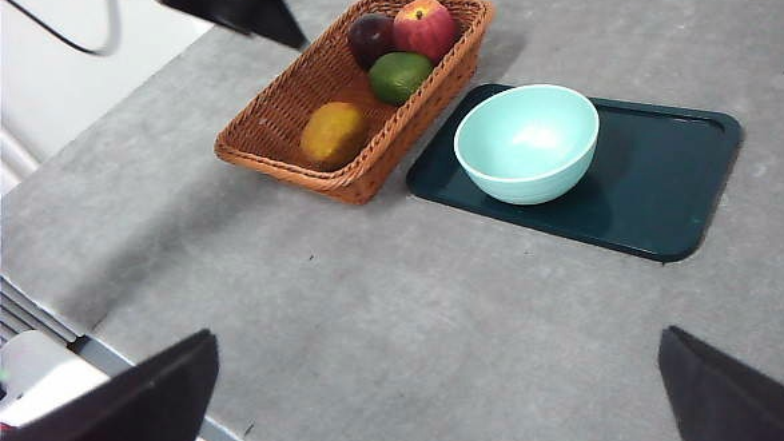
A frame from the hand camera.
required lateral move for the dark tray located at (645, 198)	right
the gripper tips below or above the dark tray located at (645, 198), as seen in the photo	below
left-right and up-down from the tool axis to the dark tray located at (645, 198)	right: 17 centimetres and down: 10 centimetres
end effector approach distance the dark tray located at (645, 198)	35 centimetres
